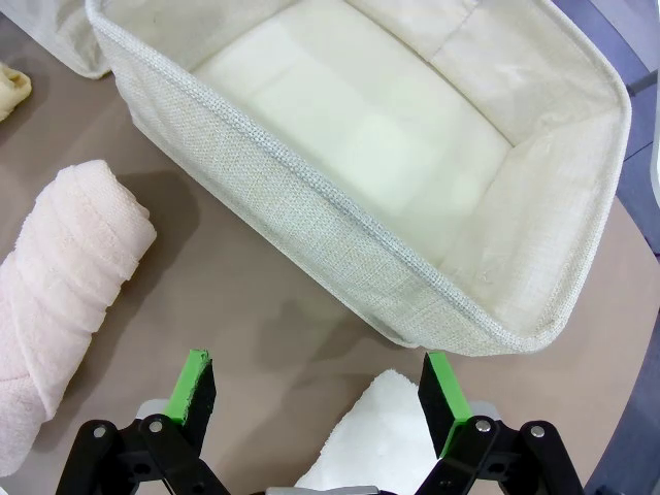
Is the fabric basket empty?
Yes, it looks empty.
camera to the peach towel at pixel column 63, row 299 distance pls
0.162 metres
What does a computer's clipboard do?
It temporarily holds copied or cut data so you can paste it elsewhere.
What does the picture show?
A black gripper with green-tipped fingers is over a brownish table holding an off-white fabric basket, a rolled pale pink towel, a white cloth and part of a yellowish item.
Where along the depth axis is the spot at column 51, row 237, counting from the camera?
0.158 metres
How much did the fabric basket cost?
The photo doesn't show the basket's price, so I can't tell.
